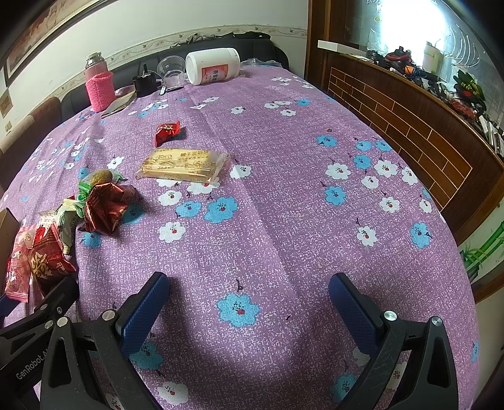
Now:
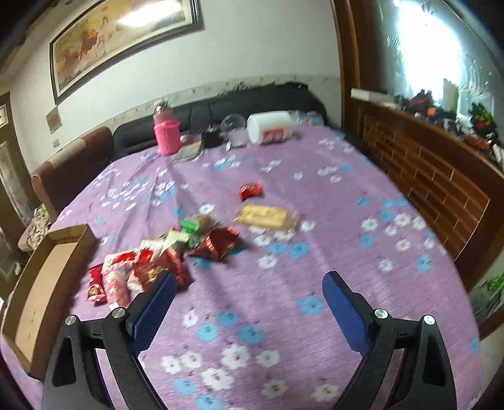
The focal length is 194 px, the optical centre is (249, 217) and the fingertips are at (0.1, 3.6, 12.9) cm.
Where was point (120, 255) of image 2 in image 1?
[22, 239]
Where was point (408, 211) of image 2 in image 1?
[393, 158]
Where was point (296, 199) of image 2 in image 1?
[229, 137]
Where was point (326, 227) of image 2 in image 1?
[269, 174]
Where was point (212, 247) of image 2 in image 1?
[91, 215]
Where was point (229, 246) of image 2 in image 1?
[120, 211]
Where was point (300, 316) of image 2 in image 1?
[219, 328]
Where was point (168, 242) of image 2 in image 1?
[58, 215]
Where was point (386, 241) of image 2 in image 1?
[364, 198]
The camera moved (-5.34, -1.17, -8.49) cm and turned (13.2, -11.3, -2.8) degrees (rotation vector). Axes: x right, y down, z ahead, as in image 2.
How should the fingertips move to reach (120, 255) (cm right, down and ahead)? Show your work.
In image 1: (22, 239)
Lens distortion: too large to triangulate
Depth ≈ 24.1 cm
Right of the camera ≈ -19.3 cm
Down from the camera ≈ 5.7 cm
From the fingertips = (right, down, depth) - fingertips = (-19.3, 5.7, 24.1) - (0.1, 3.6, 12.9) = (-19.4, 2.1, 11.2) cm
Between the fingers? no
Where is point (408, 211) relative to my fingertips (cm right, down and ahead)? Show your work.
In image 1: (393, 158)
Lens distortion: too large to triangulate
Depth ≈ 22.6 cm
Right of the camera ≈ 24.8 cm
Down from the camera ≈ -1.0 cm
From the fingertips = (right, down, depth) - fingertips = (24.8, -1.0, 22.6) - (0.1, 3.6, 12.9) = (24.7, -4.6, 9.7) cm
Between the fingers? no
